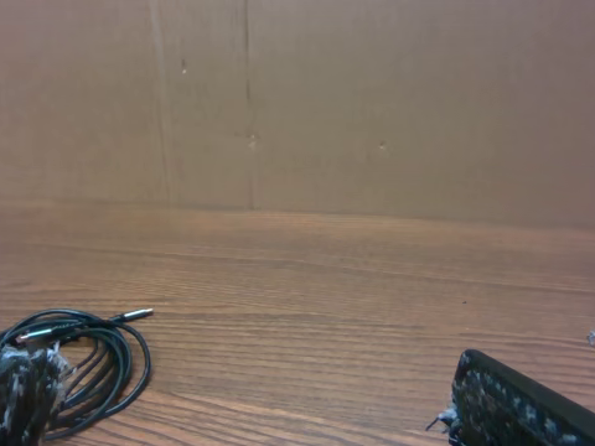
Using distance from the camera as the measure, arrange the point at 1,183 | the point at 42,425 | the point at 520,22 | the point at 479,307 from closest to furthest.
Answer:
the point at 42,425, the point at 479,307, the point at 520,22, the point at 1,183

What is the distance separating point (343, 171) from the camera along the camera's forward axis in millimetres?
604

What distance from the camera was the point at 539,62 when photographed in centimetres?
51.2

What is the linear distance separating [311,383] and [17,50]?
67.4 cm

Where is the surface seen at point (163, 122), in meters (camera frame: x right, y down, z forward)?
(-0.212, -0.159, 0.615)

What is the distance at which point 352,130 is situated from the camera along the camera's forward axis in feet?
1.898

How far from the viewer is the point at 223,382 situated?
12.86 inches

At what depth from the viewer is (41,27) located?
1.914ft

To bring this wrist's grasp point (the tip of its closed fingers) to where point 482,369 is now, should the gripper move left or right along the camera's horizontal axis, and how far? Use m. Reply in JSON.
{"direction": "right", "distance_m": 0.048}

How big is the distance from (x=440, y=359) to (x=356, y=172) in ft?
1.032

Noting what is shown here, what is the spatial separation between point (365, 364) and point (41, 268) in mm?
415

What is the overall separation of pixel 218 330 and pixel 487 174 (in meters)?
0.422

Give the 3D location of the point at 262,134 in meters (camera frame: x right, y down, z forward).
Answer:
(-0.054, -0.133, 0.599)

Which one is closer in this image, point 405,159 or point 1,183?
point 405,159

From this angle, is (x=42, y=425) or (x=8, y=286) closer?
(x=42, y=425)

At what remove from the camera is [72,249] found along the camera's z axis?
0.533 metres

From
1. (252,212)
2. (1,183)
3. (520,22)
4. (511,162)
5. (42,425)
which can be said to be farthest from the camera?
(1,183)

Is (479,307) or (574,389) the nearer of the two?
(574,389)

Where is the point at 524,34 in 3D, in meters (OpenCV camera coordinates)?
(0.271, -0.226, 0.503)

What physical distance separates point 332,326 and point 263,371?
0.086 meters

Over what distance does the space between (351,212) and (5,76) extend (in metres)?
0.612

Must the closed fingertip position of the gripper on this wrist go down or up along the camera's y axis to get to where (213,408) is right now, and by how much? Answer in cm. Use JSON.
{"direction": "down", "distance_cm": 10.8}

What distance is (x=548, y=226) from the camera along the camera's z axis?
588 millimetres

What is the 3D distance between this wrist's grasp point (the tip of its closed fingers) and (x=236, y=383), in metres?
0.254

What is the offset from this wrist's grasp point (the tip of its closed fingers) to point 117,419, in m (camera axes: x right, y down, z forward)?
(-0.128, 0.115, 0.198)

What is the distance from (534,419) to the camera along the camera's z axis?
7.4 cm

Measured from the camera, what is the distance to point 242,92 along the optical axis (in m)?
0.580
